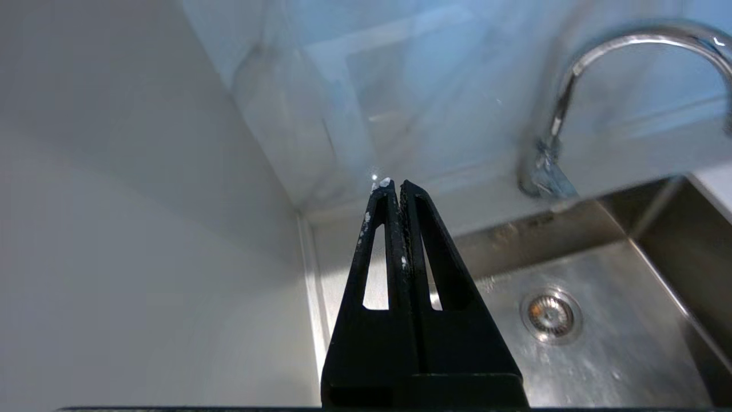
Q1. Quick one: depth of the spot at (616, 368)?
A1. 27.3 inches.

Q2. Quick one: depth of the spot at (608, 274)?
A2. 31.1 inches.

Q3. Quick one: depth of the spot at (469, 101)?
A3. 21.7 inches.

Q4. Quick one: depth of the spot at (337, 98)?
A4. 19.7 inches.

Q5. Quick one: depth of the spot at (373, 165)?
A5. 23.9 inches.

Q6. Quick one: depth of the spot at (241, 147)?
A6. 17.6 inches.

